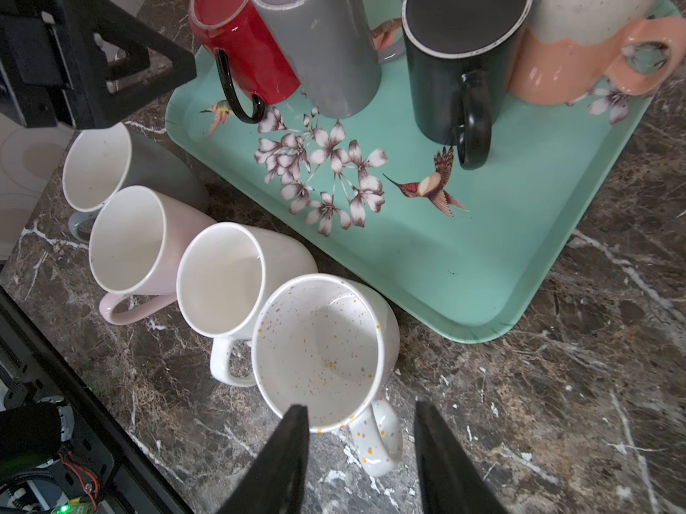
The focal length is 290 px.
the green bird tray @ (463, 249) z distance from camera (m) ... 0.244
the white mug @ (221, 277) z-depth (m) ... 0.271
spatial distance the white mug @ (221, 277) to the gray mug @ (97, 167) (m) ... 0.158
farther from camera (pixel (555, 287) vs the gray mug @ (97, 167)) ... gray mug @ (97, 167)
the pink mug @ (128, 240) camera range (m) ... 0.266
